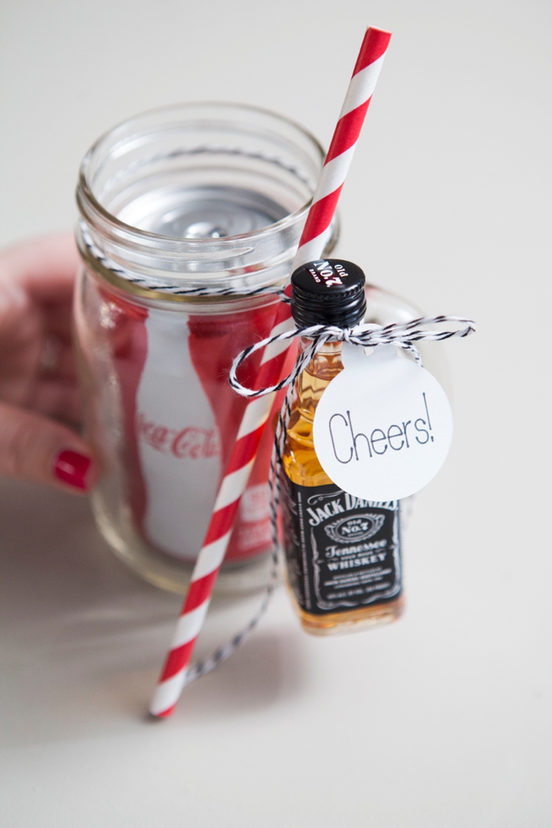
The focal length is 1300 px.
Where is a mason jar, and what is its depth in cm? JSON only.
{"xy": [181, 320], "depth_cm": 35.8}
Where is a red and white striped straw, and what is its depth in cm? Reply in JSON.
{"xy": [265, 379], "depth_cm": 34.6}
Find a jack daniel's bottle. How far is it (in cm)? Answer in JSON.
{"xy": [312, 503], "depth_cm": 34.7}
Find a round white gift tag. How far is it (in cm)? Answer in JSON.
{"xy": [382, 426], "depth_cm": 33.0}
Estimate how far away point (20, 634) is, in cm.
40.2
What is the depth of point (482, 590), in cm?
41.2
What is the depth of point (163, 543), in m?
0.410
